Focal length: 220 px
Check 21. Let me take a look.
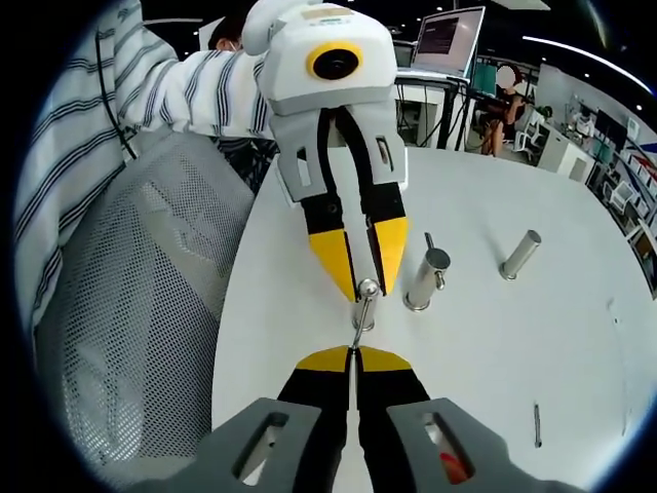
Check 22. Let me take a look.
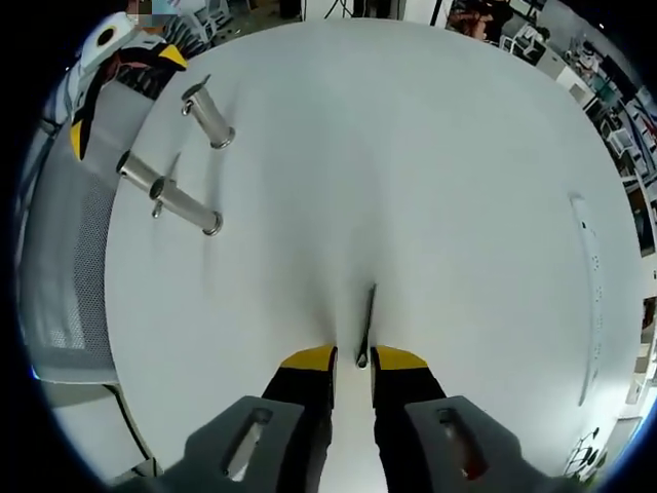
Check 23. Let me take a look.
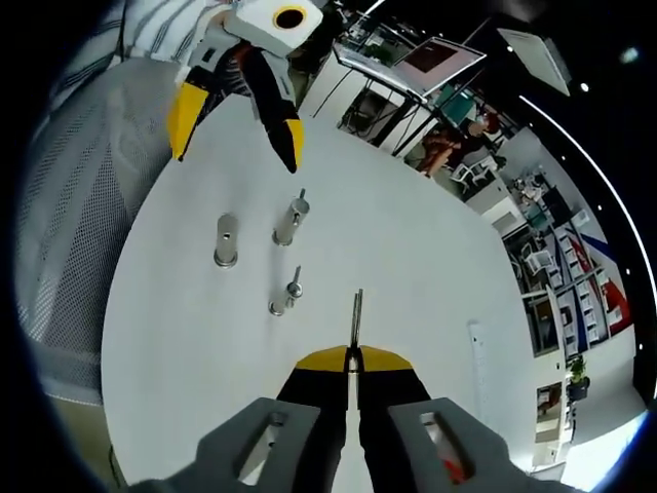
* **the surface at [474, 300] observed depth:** 43.5 centimeters
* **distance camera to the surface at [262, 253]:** 23.5 centimeters
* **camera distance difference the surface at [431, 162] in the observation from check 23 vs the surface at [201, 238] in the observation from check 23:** 166.4 centimeters
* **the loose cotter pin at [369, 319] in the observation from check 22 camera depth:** 12.6 centimeters
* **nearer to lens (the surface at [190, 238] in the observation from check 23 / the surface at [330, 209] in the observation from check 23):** The surface at [190, 238] in the observation from check 23
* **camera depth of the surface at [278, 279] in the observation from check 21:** 21.3 centimeters
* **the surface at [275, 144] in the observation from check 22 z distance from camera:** 15.5 centimeters
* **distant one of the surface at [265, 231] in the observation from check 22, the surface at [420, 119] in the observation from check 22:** The surface at [420, 119] in the observation from check 22
